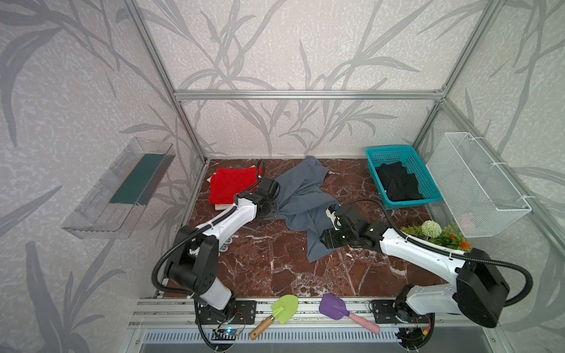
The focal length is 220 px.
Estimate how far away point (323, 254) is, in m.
0.885
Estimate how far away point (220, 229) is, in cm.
49.8
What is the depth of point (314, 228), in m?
0.926
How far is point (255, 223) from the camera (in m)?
0.981
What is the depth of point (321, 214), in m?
0.995
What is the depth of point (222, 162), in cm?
122.6
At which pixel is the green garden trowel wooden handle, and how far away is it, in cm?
(284, 308), 74.9 cm
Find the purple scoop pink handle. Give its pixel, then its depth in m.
(332, 306), 0.750 m
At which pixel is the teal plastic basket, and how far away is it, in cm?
(402, 179), 110.8 cm
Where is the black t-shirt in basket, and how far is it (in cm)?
(390, 178), 107.4 cm
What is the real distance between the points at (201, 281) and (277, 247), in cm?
48.2
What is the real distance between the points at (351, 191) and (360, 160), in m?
0.243
